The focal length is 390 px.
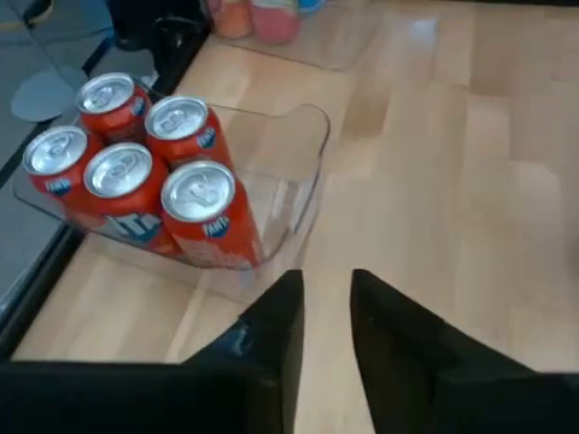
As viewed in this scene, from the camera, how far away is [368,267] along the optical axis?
37.6cm

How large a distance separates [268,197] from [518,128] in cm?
29.5

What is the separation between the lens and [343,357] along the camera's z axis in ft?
1.098

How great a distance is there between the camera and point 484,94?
484mm

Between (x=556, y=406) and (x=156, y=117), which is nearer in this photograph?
(x=556, y=406)

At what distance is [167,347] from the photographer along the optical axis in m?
0.349

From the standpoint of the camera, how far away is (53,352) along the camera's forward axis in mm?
353

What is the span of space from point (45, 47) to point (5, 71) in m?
0.257

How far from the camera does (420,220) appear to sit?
1.304ft

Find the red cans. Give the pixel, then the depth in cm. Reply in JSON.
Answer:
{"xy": [140, 175], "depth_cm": 29.2}

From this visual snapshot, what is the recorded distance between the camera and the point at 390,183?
42.4 cm

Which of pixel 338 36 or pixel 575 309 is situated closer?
pixel 575 309

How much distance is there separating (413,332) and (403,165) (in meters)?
0.388

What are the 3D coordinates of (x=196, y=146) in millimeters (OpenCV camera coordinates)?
(-76, -57, 316)

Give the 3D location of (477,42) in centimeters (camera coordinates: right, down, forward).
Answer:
(25.4, -23.6, 53.6)

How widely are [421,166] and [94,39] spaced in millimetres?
2373

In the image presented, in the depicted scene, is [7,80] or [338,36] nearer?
[338,36]

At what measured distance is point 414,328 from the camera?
71 mm
